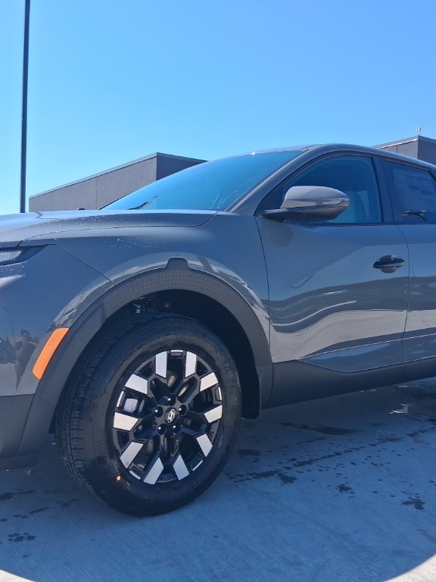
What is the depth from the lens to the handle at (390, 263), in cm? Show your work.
Edges: (373, 264), (404, 264)
Real size across the line of sight ~ 15.6 cm
Size in the image = 404 - 373 = 31 px
Focal length ~ 580 px
Distance = focal length * real size / size in the image = 580 * 15.6 / 31 = 291.9 cm
